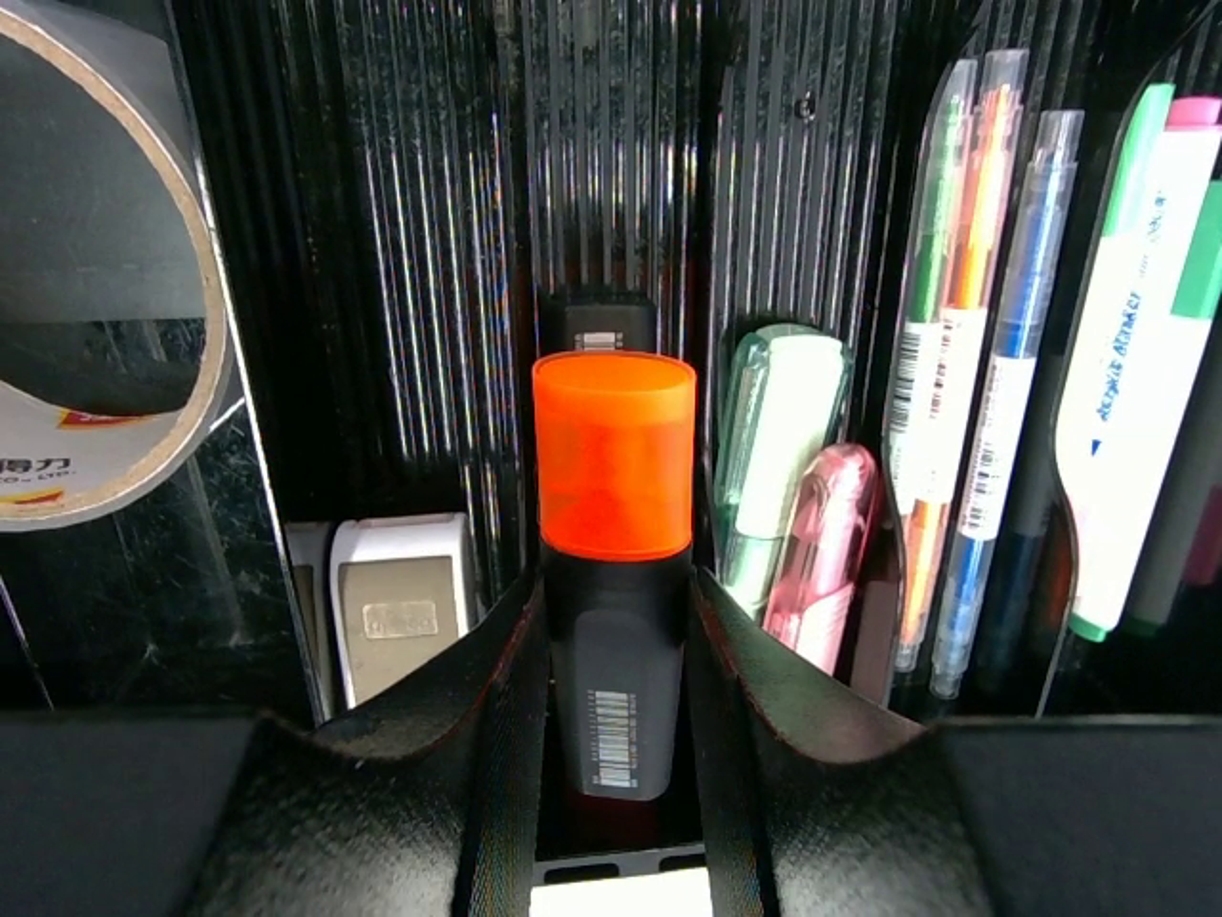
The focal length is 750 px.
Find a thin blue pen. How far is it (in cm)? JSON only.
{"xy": [1051, 172], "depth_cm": 16.0}
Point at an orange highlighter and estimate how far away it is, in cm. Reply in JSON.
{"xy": [613, 411], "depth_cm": 11.5}
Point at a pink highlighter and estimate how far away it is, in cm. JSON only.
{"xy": [816, 574], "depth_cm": 17.9}
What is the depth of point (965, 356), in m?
0.172
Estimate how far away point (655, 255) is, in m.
0.162
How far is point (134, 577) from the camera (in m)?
0.182
